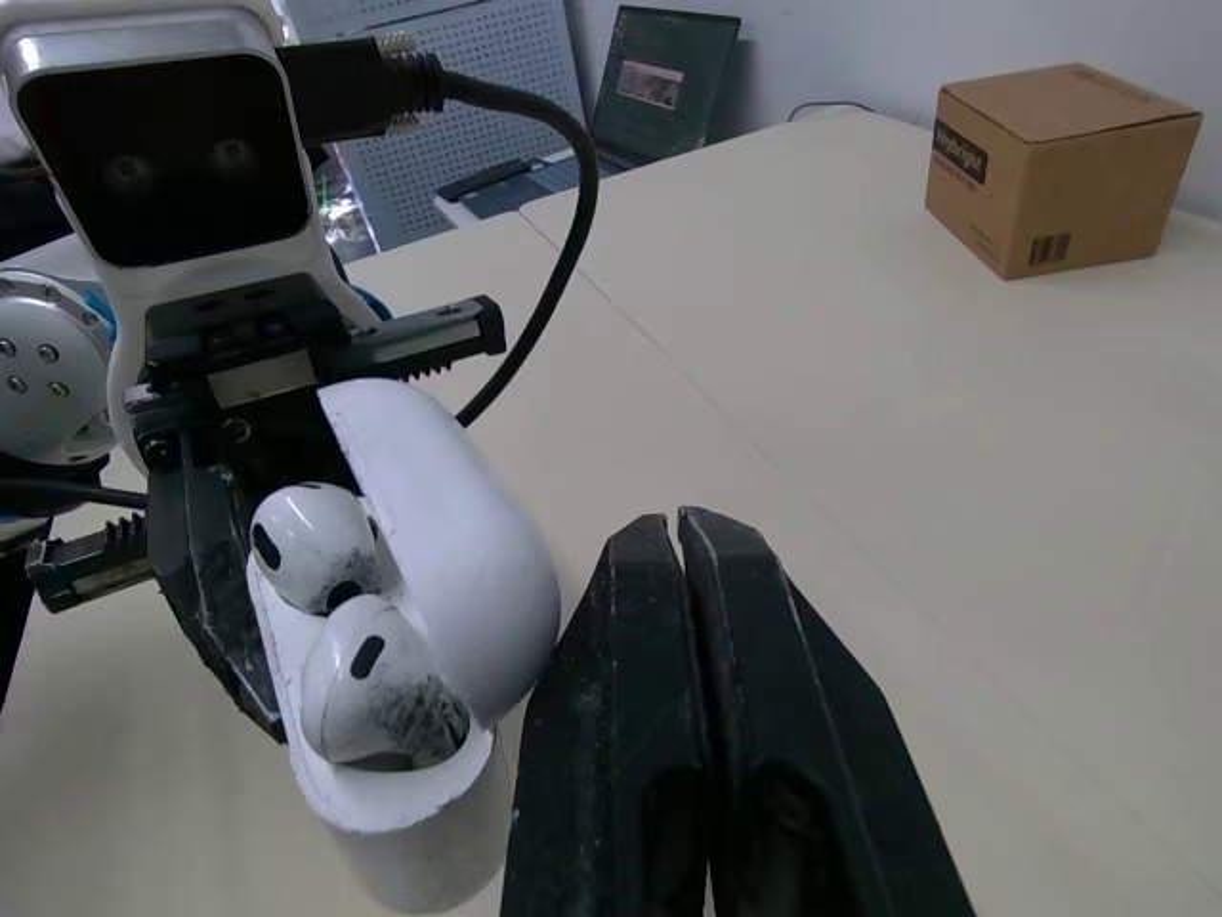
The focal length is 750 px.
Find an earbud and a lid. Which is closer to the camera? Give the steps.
Earbud: pixel (375, 696), depth ≈ 6.6 cm
Lid: pixel (1072, 100), depth ≈ 47.8 cm
Comparison: 6.6 < 47.8
Closer to the camera: earbud
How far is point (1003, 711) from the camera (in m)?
0.271
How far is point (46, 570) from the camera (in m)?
0.142
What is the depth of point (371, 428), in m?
0.092
